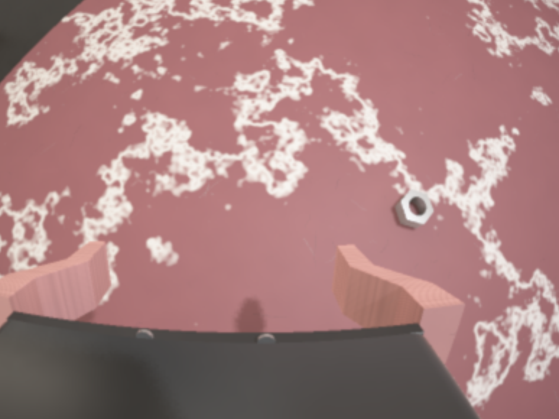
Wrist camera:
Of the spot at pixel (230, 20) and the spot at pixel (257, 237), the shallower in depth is the spot at pixel (257, 237).
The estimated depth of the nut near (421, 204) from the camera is 27.7 cm.
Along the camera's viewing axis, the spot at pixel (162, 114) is 29.0 cm out.
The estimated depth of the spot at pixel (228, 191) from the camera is 27.4 cm.
